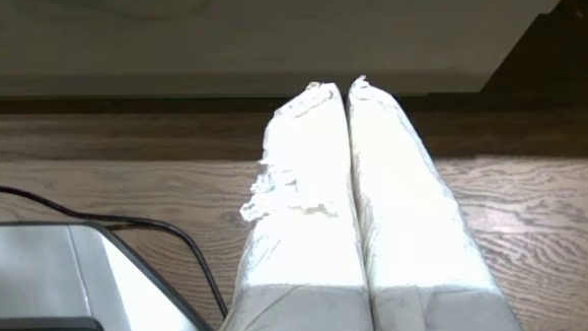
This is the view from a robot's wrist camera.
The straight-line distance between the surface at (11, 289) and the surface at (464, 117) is 611 millimetres.
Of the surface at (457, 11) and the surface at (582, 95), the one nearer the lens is the surface at (457, 11).
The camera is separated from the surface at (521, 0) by 551 millimetres.
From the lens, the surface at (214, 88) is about 823 millimetres away.
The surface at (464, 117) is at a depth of 912 millimetres.
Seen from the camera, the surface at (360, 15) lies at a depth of 586 millimetres.
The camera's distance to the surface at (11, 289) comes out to 625 millimetres.
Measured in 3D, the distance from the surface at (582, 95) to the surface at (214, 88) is 510 millimetres.
